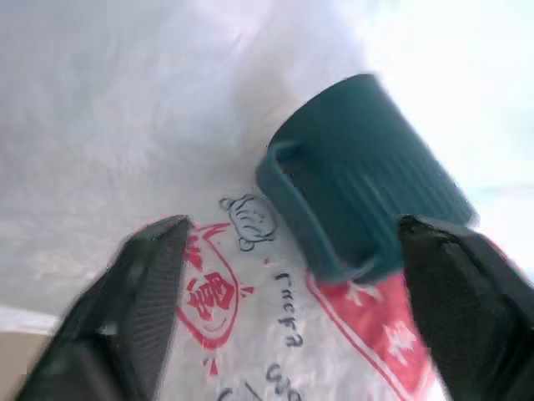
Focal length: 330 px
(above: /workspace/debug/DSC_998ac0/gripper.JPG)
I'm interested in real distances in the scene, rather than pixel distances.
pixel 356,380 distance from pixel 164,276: 12 centimeters
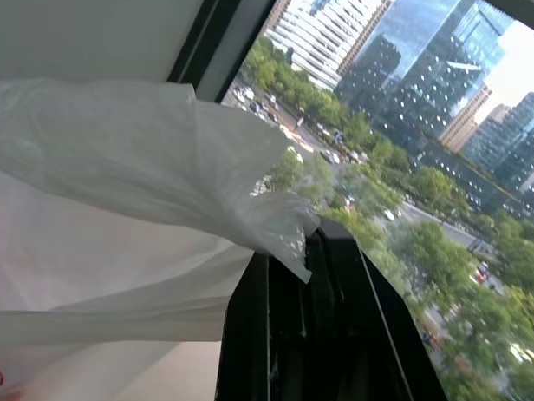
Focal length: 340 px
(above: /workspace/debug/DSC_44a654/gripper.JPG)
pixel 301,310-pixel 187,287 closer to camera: pixel 301,310
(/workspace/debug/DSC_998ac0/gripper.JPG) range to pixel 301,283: 16 centimeters
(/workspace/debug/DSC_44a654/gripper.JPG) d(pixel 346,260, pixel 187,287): 6 centimeters
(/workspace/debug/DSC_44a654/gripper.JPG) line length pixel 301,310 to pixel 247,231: 2 centimeters
